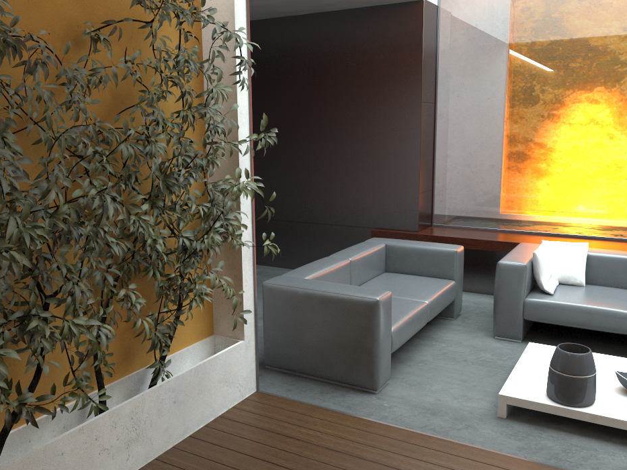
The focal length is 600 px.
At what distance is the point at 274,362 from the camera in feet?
14.1

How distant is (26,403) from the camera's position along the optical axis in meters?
2.58

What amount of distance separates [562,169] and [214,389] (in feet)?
14.3

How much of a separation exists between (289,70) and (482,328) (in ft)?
12.1

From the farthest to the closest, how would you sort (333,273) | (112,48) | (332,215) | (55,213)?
1. (332,215)
2. (333,273)
3. (112,48)
4. (55,213)

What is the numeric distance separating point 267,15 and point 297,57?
57 cm

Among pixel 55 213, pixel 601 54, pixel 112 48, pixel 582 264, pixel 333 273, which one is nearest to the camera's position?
pixel 55 213

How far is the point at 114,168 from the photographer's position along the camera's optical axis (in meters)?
3.09

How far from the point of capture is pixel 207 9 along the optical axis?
140 inches

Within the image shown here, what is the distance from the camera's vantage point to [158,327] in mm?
3089

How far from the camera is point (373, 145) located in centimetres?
660

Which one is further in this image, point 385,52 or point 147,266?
point 385,52

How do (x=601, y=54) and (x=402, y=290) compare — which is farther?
(x=601, y=54)

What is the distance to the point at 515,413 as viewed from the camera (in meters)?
3.68

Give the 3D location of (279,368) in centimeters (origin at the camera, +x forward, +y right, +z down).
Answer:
(432, -24, 97)

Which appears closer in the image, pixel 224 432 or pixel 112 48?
pixel 112 48

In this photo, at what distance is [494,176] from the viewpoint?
6480mm

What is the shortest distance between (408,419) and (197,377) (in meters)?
1.29

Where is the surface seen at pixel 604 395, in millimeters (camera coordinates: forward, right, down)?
(3583, 1733, 959)

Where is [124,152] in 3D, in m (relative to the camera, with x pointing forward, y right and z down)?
(2.60, -0.83, -0.36)

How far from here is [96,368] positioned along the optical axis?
299cm

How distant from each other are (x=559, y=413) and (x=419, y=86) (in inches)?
150

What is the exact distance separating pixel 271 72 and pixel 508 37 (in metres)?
2.67
